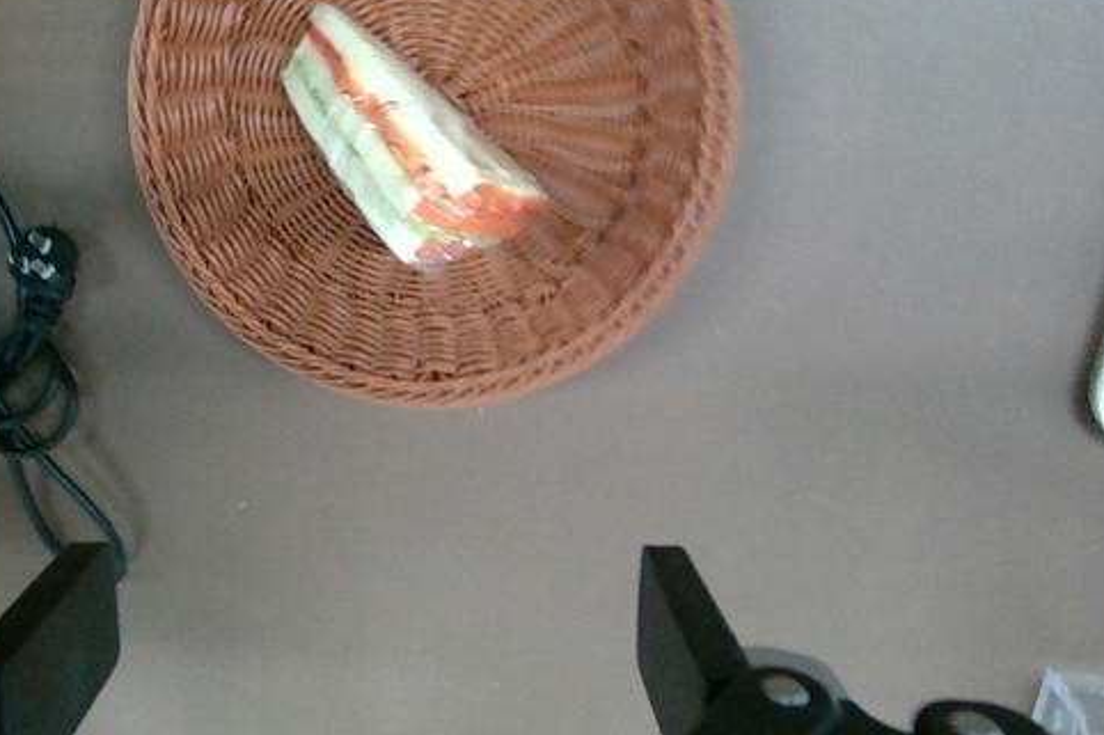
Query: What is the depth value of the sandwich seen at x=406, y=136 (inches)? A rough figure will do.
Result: 15in
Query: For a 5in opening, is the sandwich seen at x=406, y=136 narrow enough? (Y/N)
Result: Y
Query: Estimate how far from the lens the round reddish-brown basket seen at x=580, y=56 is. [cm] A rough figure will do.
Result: 45cm
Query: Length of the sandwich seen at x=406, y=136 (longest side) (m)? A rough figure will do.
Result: 0.14m
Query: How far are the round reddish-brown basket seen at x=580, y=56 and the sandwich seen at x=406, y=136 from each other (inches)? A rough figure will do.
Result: 5in
